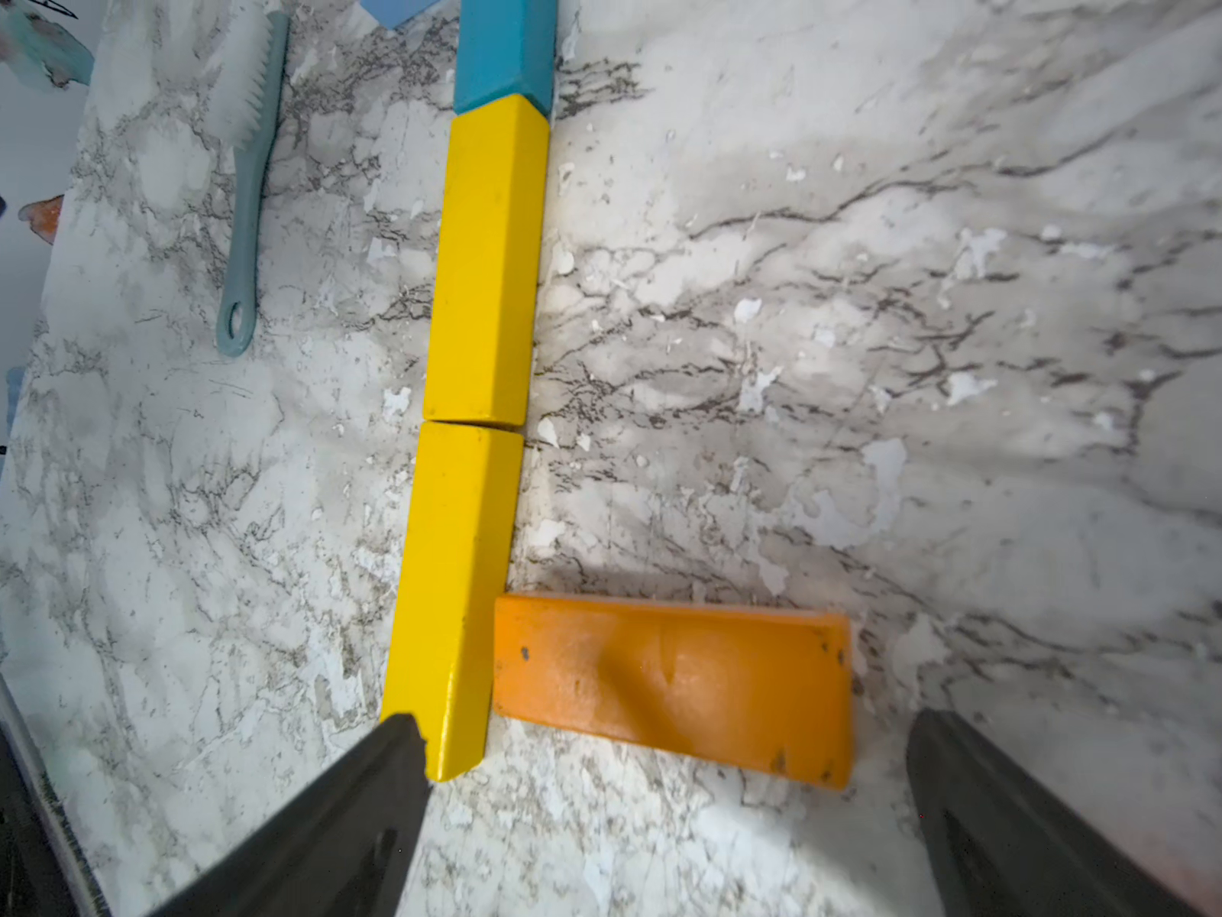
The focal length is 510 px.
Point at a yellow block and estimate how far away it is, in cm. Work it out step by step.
Position in the image: (477, 383)
Edges: (474, 423), (502, 98)
Size in the image = √((502 - 474)² + (423 - 98)²) = 326 px
Real size ≈ 9.1 cm
Distance = focal length × real size / size in the image = 510 × 9.1 / 326 = 14.2 cm
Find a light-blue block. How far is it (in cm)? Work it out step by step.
Position in the image: (508, 52)
Edges: (457, 55), (553, 59)
Size in the image = √((553 - 457)² + (59 - 55)²) = 96 px
Real size ≈ 3.1 cm
Distance = focal length × real size / size in the image = 510 × 3.1 / 96 = 16.5 cm
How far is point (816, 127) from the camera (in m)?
0.12
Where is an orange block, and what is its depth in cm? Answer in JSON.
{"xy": [722, 682], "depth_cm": 10.5}
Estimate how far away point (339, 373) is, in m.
0.21
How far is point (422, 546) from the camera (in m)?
0.15
